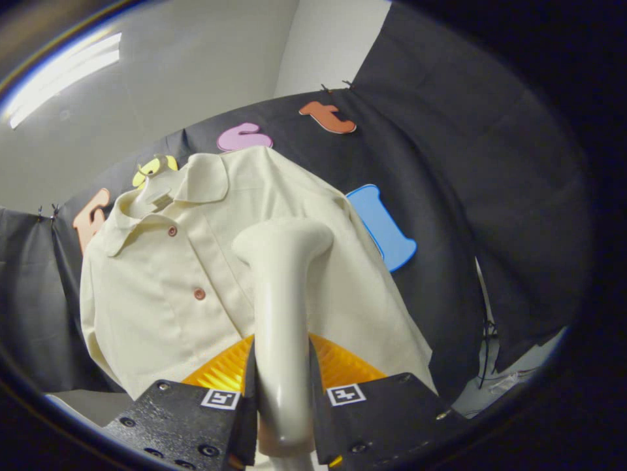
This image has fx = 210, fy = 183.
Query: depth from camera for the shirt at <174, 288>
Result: Around 196 millimetres
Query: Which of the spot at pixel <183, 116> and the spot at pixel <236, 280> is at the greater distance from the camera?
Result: The spot at pixel <183, 116>
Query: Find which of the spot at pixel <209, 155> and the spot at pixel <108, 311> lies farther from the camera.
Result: The spot at pixel <209, 155>
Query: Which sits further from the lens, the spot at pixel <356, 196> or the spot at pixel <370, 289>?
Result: The spot at pixel <356, 196>
